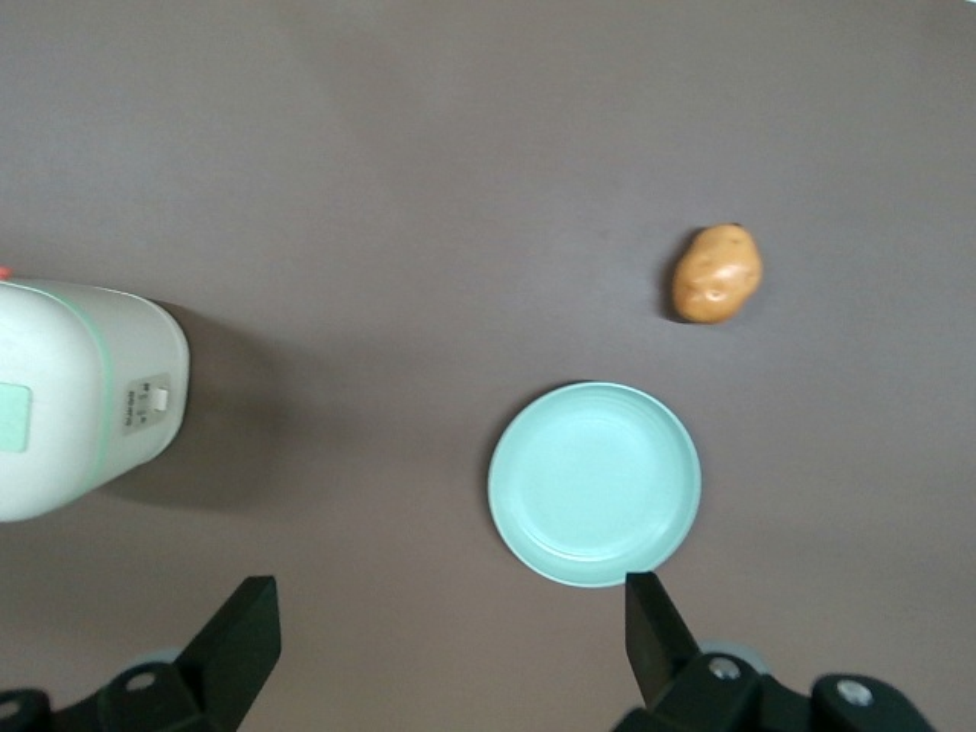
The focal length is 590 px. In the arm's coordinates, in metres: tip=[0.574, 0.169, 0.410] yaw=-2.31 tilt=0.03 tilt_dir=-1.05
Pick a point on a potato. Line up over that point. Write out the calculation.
Potato: at (720, 270)
Going straight down, the gripper lands at: (483, 378)
Gap right in the picture ≈ 0.205 m
Gap up in the picture ≈ 0.095 m
Picture right, in the arm's axes = (cos(yaw), sin(yaw)) = (cos(-2.31), sin(-2.31)) = (-0.674, -0.739)
Picture up, in the arm's axes = (-sin(yaw), cos(yaw)) = (0.739, -0.674)
Move = gap right × picture right + gap up × picture up = 0.205 × (-0.674, -0.739) + 0.095 × (0.739, -0.674) = (-0.068, -0.216) m
Target = tip + move = (0.574, 0.169) + (-0.068, -0.216) = (0.506, -0.047) m
Distance to move = √((-0.068)² + (-0.216)²) = 0.226 m
Lined up before the move (within 0.02 m)? 0.226 ≥ 0.02, so no
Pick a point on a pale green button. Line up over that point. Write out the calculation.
Pale green button: at (16, 397)
Going straight down, the gripper lands at: (483, 378)
Gap right in the picture ≈ -0.294 m
Gap up in the picture ≈ 0.018 m (measured in the arm's xy plane; from this camera angle, the point appears below the landing spot)
Picture right, in the arm's axes = (cos(yaw), sin(yaw)) = (cos(-2.31), sin(-2.31)) = (-0.674, -0.739)
Picture up, in the arm's axes = (-sin(yaw), cos(yaw)) = (0.739, -0.674)
Move = gap right × picture right + gap up × picture up = -0.294 × (-0.674, -0.739) + 0.018 × (0.739, -0.674) = (0.211, 0.205) m
Target = tip + move = (0.574, 0.169) + (0.211, 0.205) = (0.785, 0.374) m
Distance to move = √(0.211² + 0.205²) = 0.294 m
Lined up before the move (within 0.02 m)? 0.294 ≥ 0.02, so no
